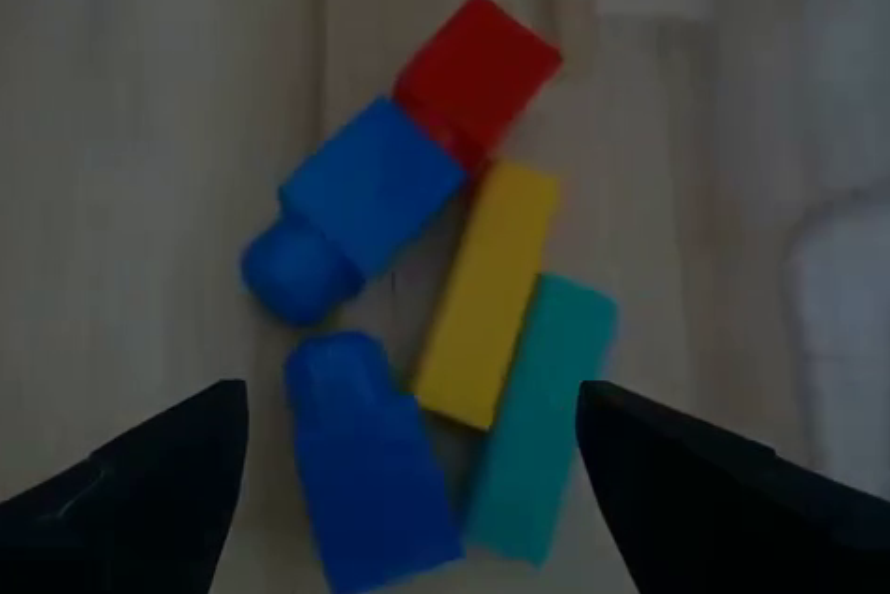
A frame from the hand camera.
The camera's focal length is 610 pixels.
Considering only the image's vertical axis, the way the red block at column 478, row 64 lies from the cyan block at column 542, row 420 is up.
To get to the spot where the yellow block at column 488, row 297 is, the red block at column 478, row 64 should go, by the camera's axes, 0 centimetres right, 6 centimetres down and 0 centimetres forward.
